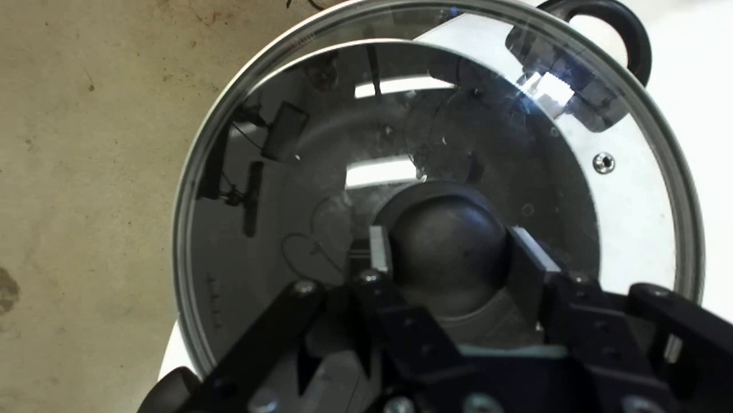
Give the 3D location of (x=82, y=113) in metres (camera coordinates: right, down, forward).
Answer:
(-0.726, -0.240, 1.069)

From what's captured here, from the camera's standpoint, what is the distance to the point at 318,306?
0.110 m

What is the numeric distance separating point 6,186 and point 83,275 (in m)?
0.299

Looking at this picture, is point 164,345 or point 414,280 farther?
point 164,345

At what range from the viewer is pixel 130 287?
1.077m

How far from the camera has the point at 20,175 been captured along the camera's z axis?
3.530ft

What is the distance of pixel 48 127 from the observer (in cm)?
107.1

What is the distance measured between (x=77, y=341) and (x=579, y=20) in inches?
50.58

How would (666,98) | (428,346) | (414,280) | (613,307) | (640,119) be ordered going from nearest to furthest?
(428,346) < (613,307) < (414,280) < (640,119) < (666,98)

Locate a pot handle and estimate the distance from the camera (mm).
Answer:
[637, 42], 235 mm

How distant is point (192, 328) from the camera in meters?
0.222

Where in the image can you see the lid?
(458, 137)

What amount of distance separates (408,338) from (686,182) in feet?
0.617

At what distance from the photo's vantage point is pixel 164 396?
0.243 meters

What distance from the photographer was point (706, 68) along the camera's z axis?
355 mm

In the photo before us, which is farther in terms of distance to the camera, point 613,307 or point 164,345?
point 164,345

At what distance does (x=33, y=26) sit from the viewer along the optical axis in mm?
1062

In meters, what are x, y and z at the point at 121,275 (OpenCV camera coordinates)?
(-0.633, 0.171, 1.077)

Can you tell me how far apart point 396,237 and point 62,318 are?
1251 mm
